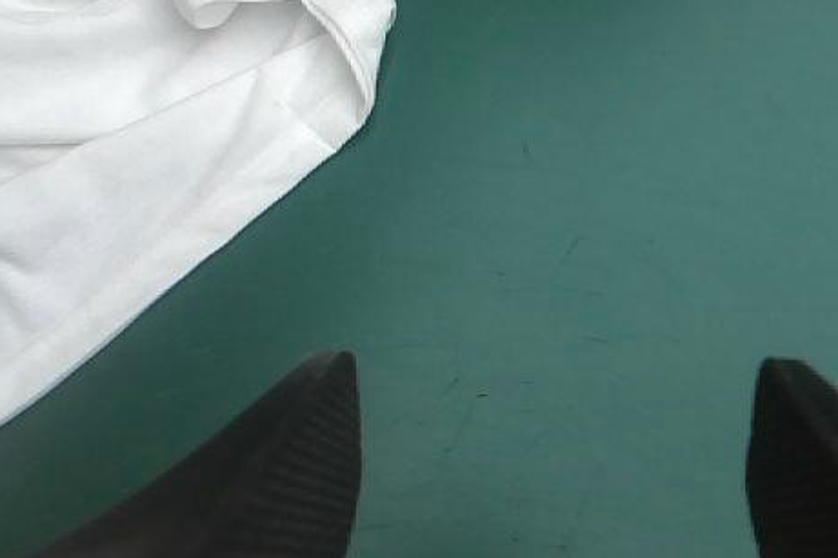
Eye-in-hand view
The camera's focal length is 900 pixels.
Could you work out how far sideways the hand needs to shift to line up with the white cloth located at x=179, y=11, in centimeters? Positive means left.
18.3

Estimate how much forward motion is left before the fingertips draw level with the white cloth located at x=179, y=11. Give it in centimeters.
34.0

